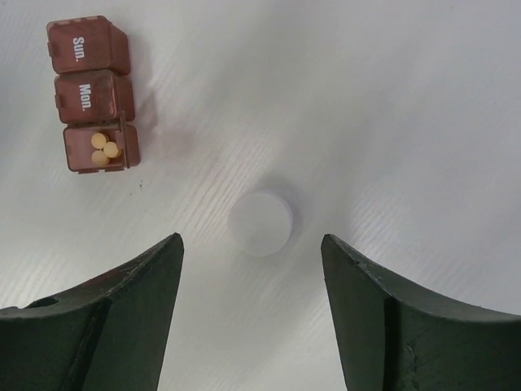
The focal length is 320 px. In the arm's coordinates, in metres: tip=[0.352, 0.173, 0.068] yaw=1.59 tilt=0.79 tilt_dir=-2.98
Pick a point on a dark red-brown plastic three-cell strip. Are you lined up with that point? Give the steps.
Dark red-brown plastic three-cell strip: at (87, 46)
Where the gripper would land, going straight down: (264, 224)
Gap right in the picture ~ -0.099 m
Gap up in the picture ~ 0.102 m
Picture right, in the arm's axes = (cos(yaw), sin(yaw)) = (cos(1.59), sin(1.59)) = (-0.019, 1.000)
Picture up, in the arm's axes = (-sin(yaw), cos(yaw)) = (-1.000, -0.019)
Move = gap right * picture right + gap up * picture up = -0.099 * (-0.019, 1.000) + 0.102 * (-1.000, -0.019) = (-0.100, -0.101) m
Target = tip + move = (0.352, 0.173) + (-0.100, -0.101) = (0.252, 0.072) m
Length of the move = sqrt((-0.100)**2 + (-0.101)**2) = 0.142 m
Lined up (within 0.02 m)? 0.142 >= 0.02, so no
